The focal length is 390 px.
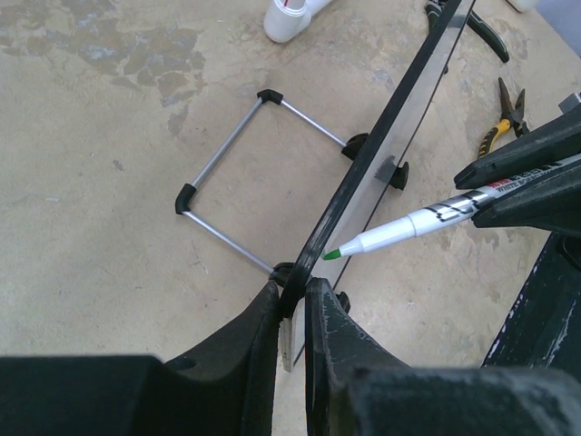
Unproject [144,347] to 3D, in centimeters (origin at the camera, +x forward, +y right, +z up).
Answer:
(29.5, -10.7, -9.6)

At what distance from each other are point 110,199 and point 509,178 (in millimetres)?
286

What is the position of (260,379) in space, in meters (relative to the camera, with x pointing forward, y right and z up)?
(0.077, -0.006, -0.032)

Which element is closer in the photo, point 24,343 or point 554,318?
point 24,343

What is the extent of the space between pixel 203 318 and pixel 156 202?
0.335 ft

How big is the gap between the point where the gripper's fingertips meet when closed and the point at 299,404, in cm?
20.6

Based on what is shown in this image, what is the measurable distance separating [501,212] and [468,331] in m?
0.29

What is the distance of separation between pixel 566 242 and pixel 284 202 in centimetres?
34.7

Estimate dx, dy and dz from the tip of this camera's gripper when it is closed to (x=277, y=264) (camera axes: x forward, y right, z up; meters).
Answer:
(0.193, -0.014, -0.015)

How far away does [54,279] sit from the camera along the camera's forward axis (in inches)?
11.48

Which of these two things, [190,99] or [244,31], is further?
[244,31]

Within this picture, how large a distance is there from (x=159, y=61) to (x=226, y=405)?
0.38 metres

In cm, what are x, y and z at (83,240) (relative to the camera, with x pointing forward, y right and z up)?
(30.5, -15.5, -1.7)

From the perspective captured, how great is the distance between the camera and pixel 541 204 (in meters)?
0.14

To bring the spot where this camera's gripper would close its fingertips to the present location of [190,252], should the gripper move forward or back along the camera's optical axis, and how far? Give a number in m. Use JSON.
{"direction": "forward", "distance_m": 0.176}

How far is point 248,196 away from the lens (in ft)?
1.16

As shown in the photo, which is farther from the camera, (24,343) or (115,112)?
(115,112)

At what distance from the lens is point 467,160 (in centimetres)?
44.4

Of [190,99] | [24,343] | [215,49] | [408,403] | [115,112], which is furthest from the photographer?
[215,49]

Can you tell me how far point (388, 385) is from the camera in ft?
0.10

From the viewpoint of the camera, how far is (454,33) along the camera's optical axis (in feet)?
0.62

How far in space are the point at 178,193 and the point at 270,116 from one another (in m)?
0.12

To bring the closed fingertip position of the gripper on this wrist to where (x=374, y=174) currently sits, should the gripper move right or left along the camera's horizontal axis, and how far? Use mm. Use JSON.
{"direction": "right", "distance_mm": 31}

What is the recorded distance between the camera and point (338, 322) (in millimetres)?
98

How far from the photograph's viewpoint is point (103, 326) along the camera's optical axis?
0.955 ft

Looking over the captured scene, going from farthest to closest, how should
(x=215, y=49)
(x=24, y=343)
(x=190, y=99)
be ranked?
(x=215, y=49) > (x=190, y=99) > (x=24, y=343)

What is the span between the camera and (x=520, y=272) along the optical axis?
0.42 meters
